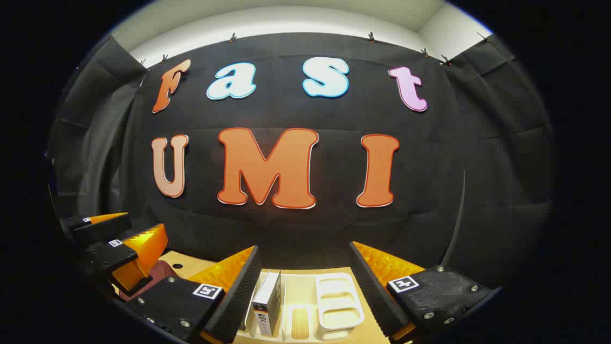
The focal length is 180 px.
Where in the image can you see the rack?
(339, 303)

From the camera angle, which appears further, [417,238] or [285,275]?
[417,238]

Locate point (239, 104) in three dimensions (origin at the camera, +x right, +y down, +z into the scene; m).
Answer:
(-0.247, -0.289, 0.571)

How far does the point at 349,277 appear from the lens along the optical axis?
38.4cm

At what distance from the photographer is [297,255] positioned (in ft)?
2.080

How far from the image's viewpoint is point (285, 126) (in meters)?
0.571

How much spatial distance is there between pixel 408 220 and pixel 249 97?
0.853m

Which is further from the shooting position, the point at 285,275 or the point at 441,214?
the point at 441,214

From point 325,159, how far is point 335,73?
15.50 inches

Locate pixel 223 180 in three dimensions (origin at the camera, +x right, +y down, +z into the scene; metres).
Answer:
(-0.298, 0.037, 0.580)

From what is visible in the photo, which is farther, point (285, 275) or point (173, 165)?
point (173, 165)

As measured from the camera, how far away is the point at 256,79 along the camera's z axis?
22.53 inches

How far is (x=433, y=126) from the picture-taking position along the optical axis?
1.923ft

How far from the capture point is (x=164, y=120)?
1.843ft

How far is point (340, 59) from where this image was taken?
1.873 feet

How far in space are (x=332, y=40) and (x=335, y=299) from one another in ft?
3.511

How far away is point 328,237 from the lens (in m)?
0.615

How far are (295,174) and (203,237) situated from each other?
520 millimetres
